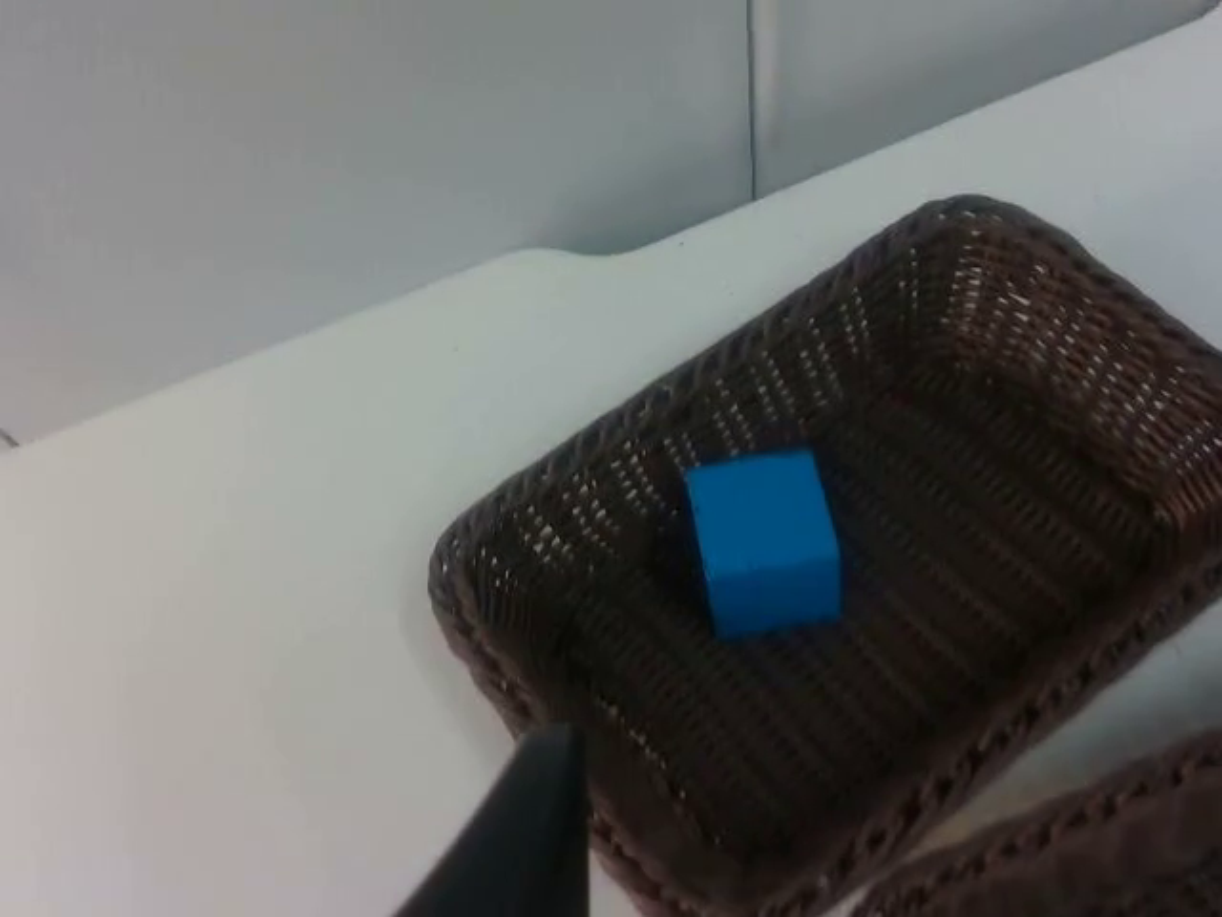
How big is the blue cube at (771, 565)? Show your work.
Actual size ≈ 6.7 cm
Edge pixels: (751, 458), (783, 627)
Size in the image = sqrt((783 - 751)^2 + (627 - 458)^2) = 172 px
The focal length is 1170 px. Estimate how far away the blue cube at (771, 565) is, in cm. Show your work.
Distance from the camera = focal length * actual size / size in the image = 1170 * 6.7 / 172 = 45.6 cm
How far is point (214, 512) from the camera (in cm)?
54.2
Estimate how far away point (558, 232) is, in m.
0.597
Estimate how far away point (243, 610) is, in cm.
51.6
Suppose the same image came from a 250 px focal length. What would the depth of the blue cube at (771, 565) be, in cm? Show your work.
Distance from the camera = focal length * actual size / size in the image = 250 * 6.7 / 172 = 9.7 cm
